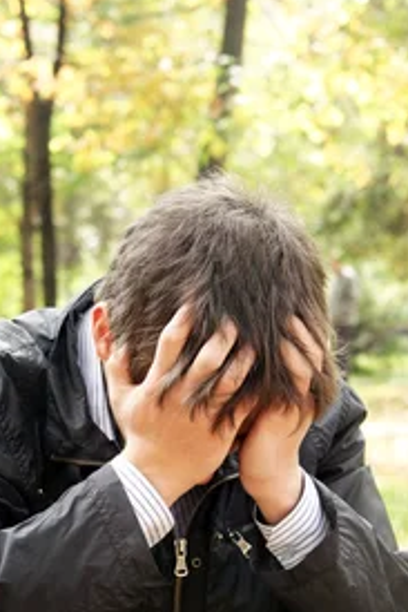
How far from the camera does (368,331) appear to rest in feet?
89.9

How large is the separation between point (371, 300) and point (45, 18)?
10.2m

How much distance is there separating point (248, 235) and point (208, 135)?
11.6 metres

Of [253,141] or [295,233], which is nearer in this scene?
[295,233]

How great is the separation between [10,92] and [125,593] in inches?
692

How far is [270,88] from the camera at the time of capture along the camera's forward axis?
48.0 feet

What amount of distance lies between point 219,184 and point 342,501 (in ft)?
1.74

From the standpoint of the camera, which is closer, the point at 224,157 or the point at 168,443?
the point at 168,443

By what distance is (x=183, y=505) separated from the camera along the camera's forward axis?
8.10ft

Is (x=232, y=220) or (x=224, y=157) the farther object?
(x=224, y=157)

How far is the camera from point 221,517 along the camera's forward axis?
2485mm

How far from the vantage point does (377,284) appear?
92.1ft

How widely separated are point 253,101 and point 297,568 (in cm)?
1149

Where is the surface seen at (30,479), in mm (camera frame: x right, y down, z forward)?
(-284, 281, 2547)

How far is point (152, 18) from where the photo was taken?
60.0 feet

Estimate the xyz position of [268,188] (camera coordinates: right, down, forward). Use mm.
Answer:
(107, -192, 2613)

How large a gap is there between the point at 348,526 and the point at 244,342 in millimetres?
346

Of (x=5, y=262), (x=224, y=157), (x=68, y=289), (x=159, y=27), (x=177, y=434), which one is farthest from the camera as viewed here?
(x=68, y=289)

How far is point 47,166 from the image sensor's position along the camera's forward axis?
1784 centimetres

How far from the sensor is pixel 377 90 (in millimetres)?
13908

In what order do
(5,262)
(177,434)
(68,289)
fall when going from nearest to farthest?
(177,434) → (5,262) → (68,289)

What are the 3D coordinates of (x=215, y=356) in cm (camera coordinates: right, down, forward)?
(2, 7, 223)

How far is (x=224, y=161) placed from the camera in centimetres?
1497
